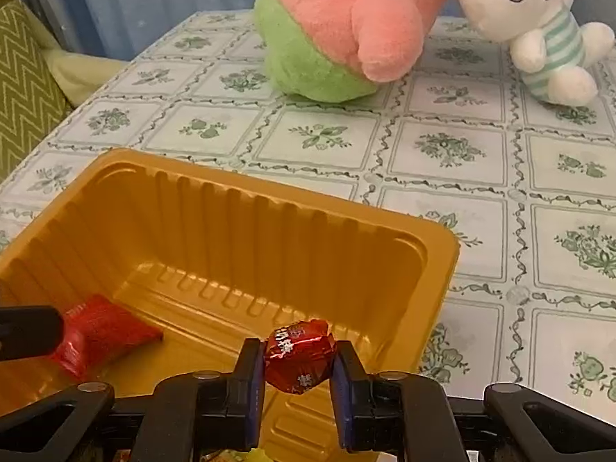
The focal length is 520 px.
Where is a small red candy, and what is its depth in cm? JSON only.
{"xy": [298, 360], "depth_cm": 13.1}
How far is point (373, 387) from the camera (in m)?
0.102
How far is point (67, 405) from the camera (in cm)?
8.1
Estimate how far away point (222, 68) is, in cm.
51.7
